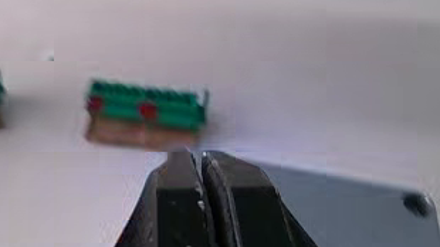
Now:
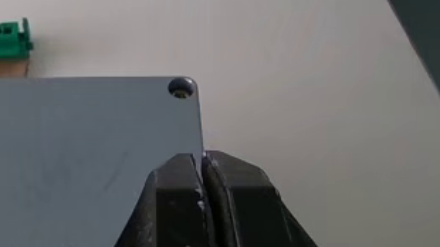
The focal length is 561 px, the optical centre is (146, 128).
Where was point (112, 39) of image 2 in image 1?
[284, 126]
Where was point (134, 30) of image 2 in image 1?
[306, 122]
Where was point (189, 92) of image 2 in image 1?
[428, 206]
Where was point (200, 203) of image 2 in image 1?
on the gripper
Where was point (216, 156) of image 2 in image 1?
on the gripper
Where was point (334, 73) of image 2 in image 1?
out of view
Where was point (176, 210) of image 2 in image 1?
on the gripper
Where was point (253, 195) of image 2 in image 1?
on the gripper
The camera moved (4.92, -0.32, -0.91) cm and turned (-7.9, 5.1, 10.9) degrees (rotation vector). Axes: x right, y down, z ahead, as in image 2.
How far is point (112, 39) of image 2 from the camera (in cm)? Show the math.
Match in image 1: (284, 126)
Lens distortion: small
With the camera's turn undone = (284, 126) rotated by (7.9, -5.1, -10.9) degrees = (224, 28)
Disparity in x = 224 − 112 = 112 px
Pixels from centre = 224 − 146 = 78 px
Depth = (focal length × move right − pixels from centre × move ahead) ÷ disparity = (561 × 4.92 − 78 × (-0.91)) ÷ 112 = (2760.12 − (-70.98)) ÷ 112 = 2831.1 ÷ 112 = 25.3 cm
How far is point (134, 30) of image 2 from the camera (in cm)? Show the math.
Match in image 1: (306, 122)
Lens distortion: small
With the camera's turn undone = (306, 122) rotated by (7.9, -5.1, -10.9) degrees = (244, 20)
Disparity in x = 244 − 134 = 110 px
Pixels from centre = 244 − 146 = 98 px
Depth = (focal length × move right − pixels from centre × move ahead) ÷ disparity = (561 × 4.92 − 98 × (-0.91)) ÷ 110 = (2760.12 − (-89.18)) ÷ 110 = 2849.3 ÷ 110 = 25.9 cm
